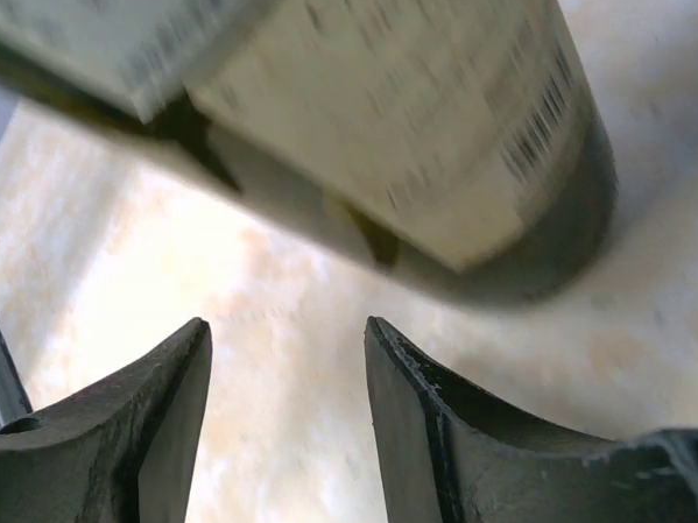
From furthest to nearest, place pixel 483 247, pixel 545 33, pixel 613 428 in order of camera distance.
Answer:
pixel 613 428
pixel 483 247
pixel 545 33

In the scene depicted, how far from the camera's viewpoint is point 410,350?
0.117m

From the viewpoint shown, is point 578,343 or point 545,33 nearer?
point 545,33

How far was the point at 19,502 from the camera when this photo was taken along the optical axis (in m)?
0.047

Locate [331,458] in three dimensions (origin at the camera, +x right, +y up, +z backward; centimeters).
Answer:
(-0.7, -7.1, -18.1)

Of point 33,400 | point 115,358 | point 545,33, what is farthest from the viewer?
point 33,400

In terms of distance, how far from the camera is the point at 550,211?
114 mm

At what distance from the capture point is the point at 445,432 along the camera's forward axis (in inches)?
3.00

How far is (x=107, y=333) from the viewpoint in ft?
0.940

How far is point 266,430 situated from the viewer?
201 millimetres

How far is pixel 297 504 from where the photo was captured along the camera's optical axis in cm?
18.4

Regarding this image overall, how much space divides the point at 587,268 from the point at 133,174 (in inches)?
10.82

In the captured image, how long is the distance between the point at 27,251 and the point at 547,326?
397mm

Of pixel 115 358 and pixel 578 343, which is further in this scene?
pixel 115 358

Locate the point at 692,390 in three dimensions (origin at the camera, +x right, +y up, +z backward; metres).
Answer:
(0.084, -0.032, -0.131)

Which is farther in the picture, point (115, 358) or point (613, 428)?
point (115, 358)

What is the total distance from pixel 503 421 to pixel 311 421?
4.81 inches

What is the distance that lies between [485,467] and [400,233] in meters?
0.047

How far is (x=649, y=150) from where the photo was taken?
15.1 centimetres

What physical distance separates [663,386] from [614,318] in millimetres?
20

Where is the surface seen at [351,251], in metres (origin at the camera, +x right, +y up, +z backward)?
(0.000, 0.002, -0.107)

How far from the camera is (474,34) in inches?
2.82

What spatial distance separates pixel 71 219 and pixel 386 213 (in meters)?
0.340
